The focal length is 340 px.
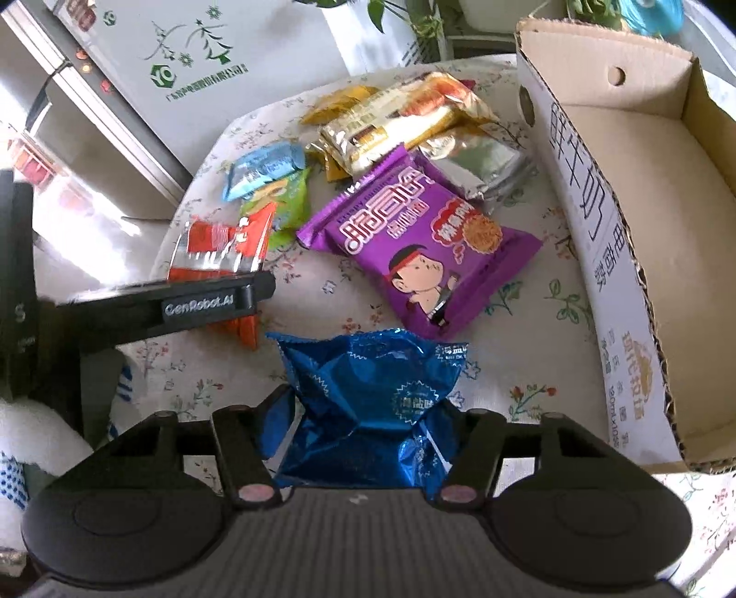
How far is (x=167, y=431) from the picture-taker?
0.074m

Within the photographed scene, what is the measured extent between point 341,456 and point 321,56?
43.7 centimetres

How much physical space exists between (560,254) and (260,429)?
186mm

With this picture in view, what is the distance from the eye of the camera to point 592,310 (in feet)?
0.498

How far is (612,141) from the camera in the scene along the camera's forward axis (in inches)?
7.36

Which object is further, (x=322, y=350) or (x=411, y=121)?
(x=411, y=121)

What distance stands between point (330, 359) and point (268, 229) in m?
0.111

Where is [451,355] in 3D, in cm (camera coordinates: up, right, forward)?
(-1.6, 3.5, 12.6)

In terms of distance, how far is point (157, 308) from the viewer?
0.112 metres

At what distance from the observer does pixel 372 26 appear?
0.357 metres

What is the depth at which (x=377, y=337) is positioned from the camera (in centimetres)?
12.8

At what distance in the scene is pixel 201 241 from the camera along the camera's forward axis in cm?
20.6

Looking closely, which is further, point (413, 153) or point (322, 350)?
point (413, 153)

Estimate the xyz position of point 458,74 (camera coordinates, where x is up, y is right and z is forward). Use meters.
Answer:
(0.269, 0.114, 0.304)

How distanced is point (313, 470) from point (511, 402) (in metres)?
0.105

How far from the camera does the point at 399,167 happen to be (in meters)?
0.195

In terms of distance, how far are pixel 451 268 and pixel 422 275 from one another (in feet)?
0.053

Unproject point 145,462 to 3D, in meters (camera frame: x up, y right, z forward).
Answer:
(-0.032, -0.045, 0.058)

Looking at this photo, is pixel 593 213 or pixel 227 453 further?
pixel 593 213

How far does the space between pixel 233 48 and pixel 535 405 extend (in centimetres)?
52.3

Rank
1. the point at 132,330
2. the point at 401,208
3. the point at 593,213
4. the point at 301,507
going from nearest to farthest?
the point at 301,507 < the point at 132,330 < the point at 593,213 < the point at 401,208

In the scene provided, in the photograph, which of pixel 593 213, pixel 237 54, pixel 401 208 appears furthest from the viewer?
pixel 237 54

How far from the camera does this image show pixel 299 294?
22.1cm
